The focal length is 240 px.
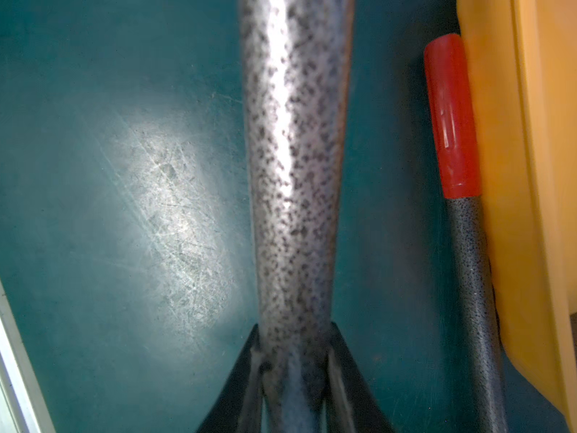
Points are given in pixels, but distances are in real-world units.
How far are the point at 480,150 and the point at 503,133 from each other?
0.068 ft

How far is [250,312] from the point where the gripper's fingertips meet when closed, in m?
0.124

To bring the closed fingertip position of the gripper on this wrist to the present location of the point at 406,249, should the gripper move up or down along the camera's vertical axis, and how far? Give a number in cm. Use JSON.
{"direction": "up", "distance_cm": 2.2}

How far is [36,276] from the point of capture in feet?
0.679

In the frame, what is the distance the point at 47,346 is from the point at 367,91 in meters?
0.338

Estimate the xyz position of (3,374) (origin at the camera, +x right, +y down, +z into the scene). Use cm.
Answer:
(-24.6, 12.7, 21.3)

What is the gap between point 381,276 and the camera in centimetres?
21.0

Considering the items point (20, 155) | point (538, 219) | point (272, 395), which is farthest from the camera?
point (20, 155)

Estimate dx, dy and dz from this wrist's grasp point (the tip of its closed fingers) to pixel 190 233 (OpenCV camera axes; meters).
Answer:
(-0.087, -0.035, 0.108)

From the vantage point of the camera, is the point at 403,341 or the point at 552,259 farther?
the point at 403,341

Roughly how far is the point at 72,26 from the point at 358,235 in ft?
0.917

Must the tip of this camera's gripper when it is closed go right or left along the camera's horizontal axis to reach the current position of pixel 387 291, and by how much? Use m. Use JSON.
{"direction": "right", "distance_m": 0.080}

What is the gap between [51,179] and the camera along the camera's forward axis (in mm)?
199

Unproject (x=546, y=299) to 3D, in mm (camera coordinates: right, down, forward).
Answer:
(170, 51, 161)

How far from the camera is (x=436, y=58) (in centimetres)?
17.5

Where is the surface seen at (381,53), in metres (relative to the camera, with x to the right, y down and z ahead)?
(0.074, -0.122, 0.192)

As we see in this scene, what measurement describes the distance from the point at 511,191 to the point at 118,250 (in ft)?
0.988

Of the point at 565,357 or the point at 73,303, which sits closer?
the point at 565,357

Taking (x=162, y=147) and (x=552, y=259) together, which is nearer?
(x=552, y=259)

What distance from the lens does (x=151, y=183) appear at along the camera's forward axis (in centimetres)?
20.0

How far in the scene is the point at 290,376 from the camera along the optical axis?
0.225 ft

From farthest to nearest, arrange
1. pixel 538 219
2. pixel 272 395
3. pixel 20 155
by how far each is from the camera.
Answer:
pixel 20 155, pixel 538 219, pixel 272 395

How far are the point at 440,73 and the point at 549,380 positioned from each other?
219 mm

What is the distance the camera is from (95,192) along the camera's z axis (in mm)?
200

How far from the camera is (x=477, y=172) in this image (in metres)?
0.183

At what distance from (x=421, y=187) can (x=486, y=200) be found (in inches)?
1.80

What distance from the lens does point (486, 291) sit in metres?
0.194
